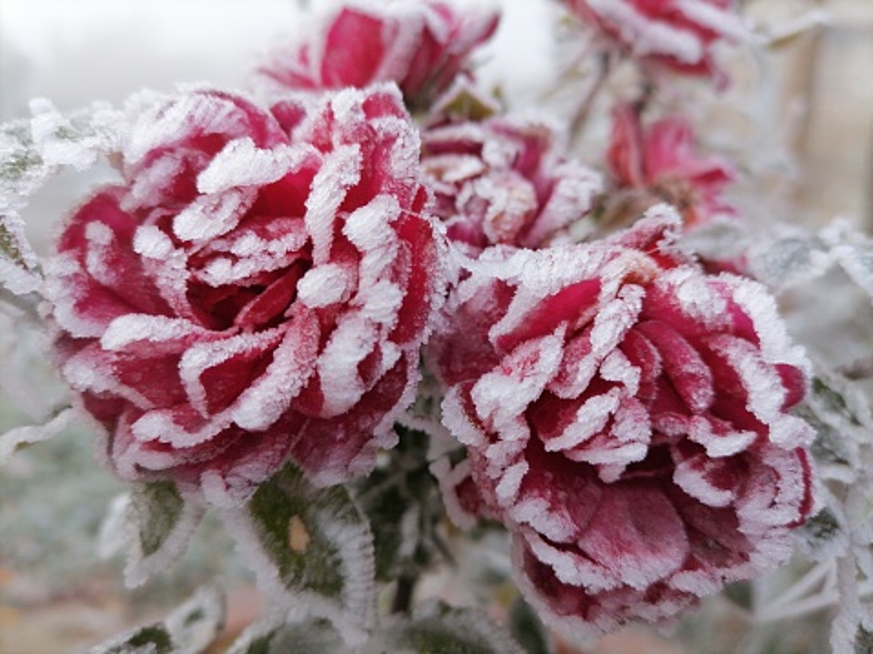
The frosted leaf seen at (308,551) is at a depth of 25.4 cm.
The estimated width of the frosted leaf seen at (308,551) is 2.3 cm.
